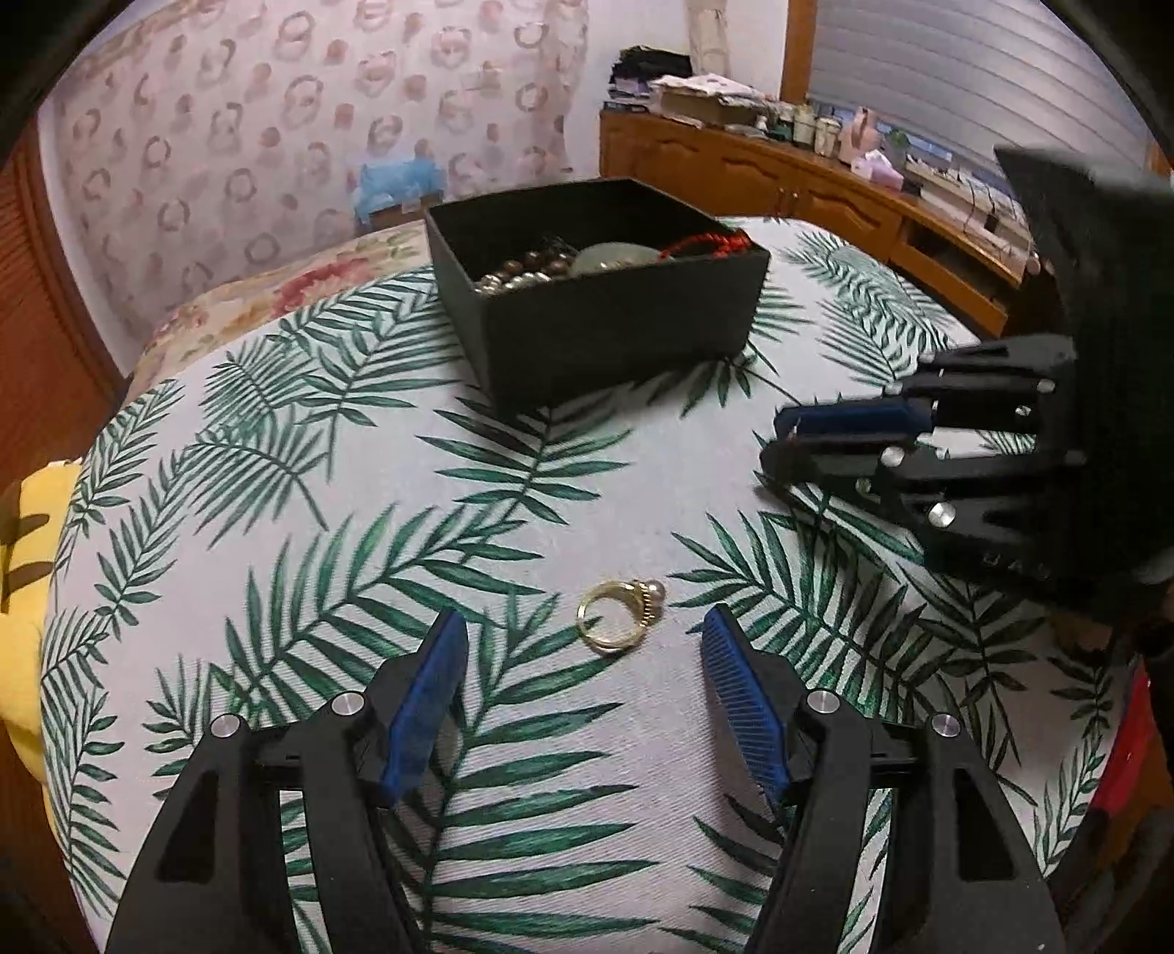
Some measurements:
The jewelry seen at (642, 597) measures 25 mm across.
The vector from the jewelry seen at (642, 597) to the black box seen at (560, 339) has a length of 94 mm.
